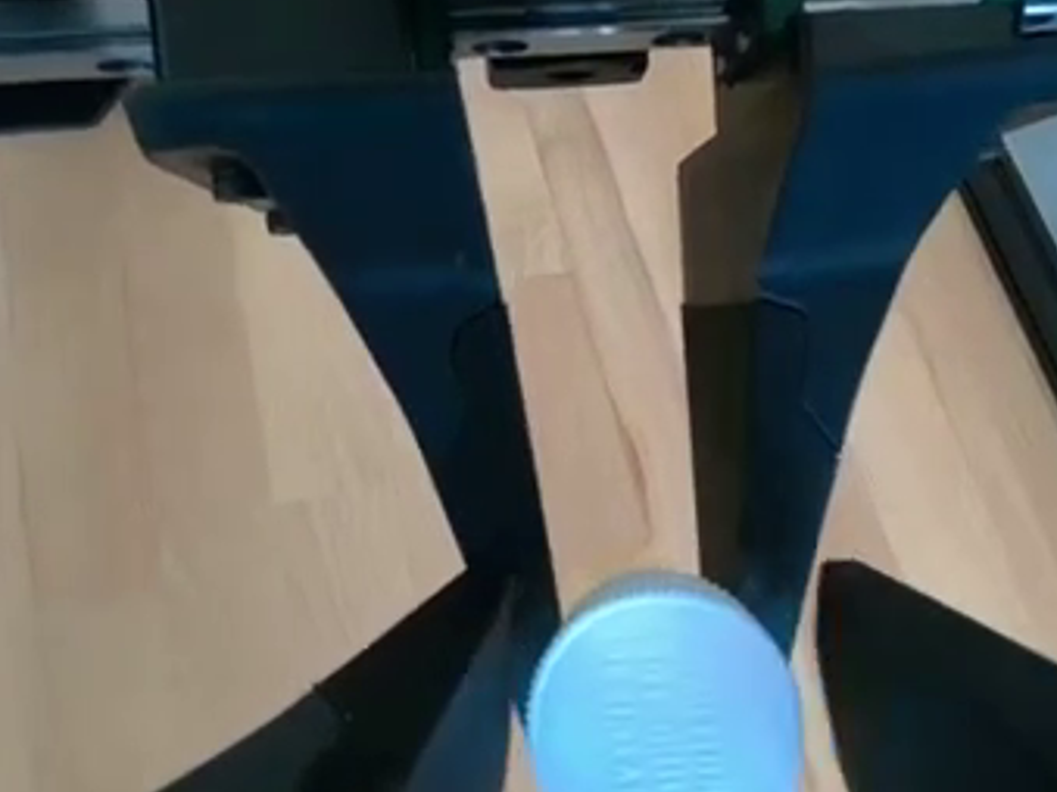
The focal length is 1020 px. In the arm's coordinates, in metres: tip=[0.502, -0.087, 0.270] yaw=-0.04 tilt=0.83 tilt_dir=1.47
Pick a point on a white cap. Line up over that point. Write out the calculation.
White cap: at (656, 728)
Spot straight below the gripper: (662, 627)
Offset right in the image ≈ -0.002 m
Offset up in the image ≈ -0.013 m
Image right, in the arm's axes = (cos(yaw), sin(yaw)) = (cos(-0.04), sin(-0.04)) = (0.999, -0.040)
Image up, in the arm's axes = (-sin(yaw), cos(yaw)) = (0.040, 0.999)
Move = offset right × image right + offset up × image up = -0.002 × (0.999, -0.040) + (-0.013) × (0.040, 0.999) = (-0.003, -0.013) m
Target = tip + move = (0.502, -0.087) + (-0.003, -0.013) = (0.499, -0.100) m
Distance to move = √((-0.003)² + (-0.013)²) = 0.013 m
Already lined up (within 0.02 m)? 0.013 < 0.02, so yes
